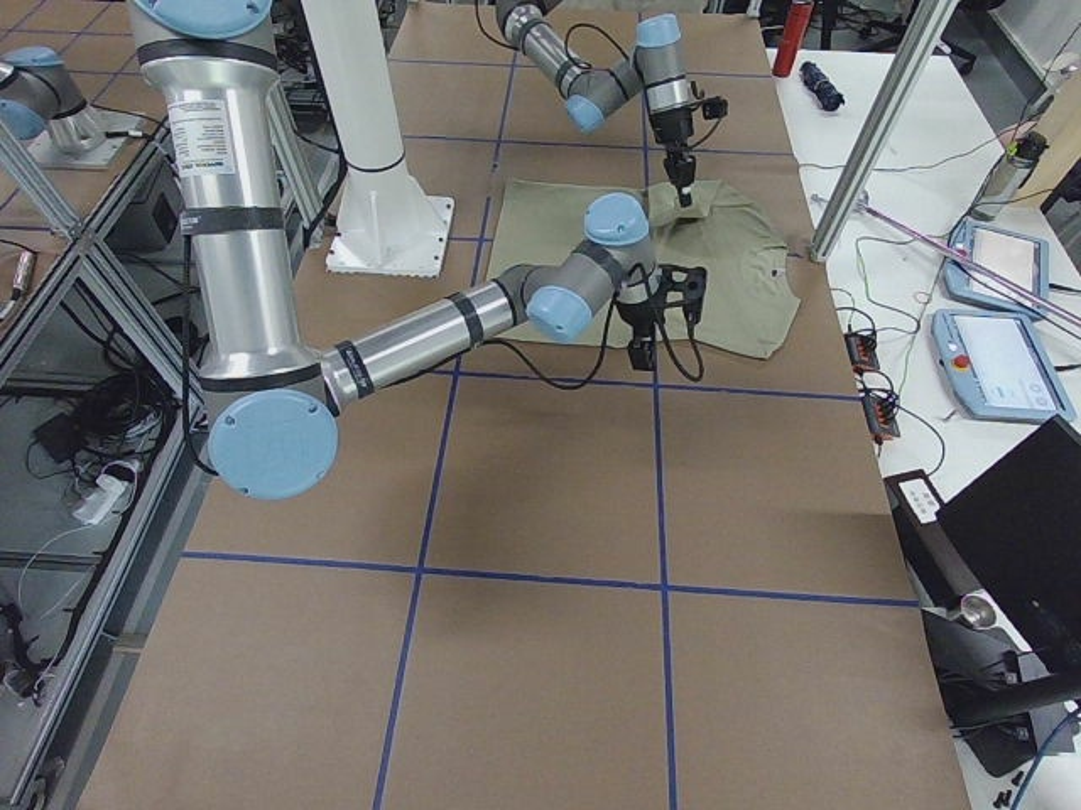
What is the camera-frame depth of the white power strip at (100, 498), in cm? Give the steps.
Actual size ~ 15.7 cm
Opposite edges: (85, 520), (115, 477)
Size in the image = sqrt((115 - 85)**2 + (520 - 477)**2) = 52 px
Focal length ~ 620 px
Depth = focal length * actual size / size in the image = 620 * 15.7 / 52 = 187.2 cm
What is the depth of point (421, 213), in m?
1.414
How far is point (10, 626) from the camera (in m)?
1.667
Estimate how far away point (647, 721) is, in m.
0.895
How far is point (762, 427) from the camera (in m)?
1.184
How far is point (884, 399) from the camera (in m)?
1.278
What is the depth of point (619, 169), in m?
1.640
